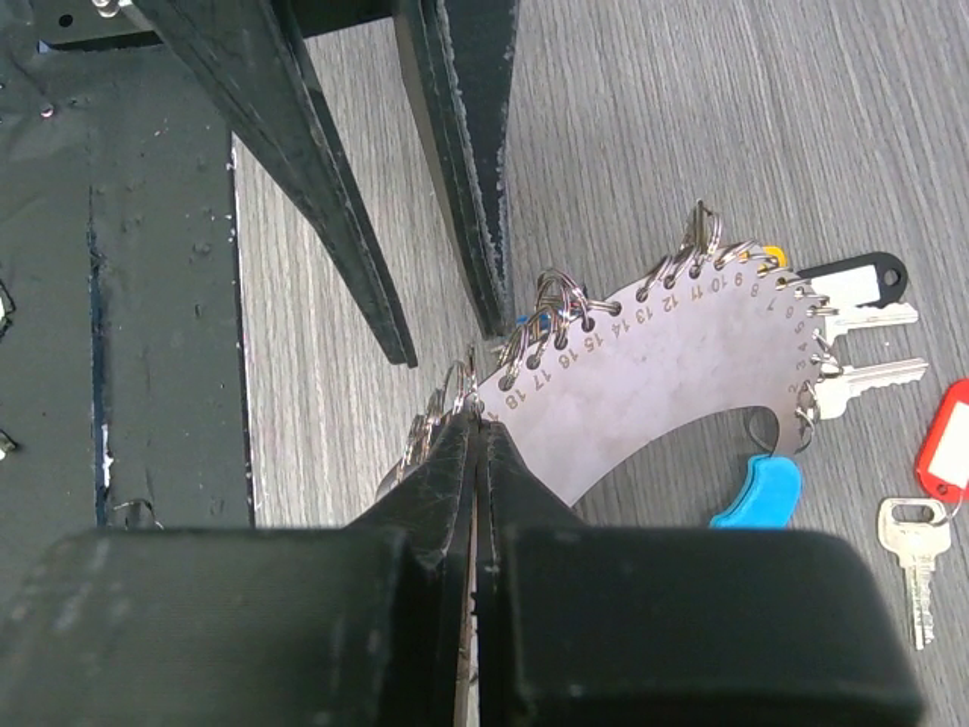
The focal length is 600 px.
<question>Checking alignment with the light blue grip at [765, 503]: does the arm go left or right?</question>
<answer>right</answer>
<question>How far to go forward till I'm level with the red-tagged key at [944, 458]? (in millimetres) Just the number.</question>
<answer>30</answer>
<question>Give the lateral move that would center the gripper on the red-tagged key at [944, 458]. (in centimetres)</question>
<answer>17.0 right</answer>
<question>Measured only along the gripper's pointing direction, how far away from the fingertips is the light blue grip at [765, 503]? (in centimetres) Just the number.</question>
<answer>1.3</answer>
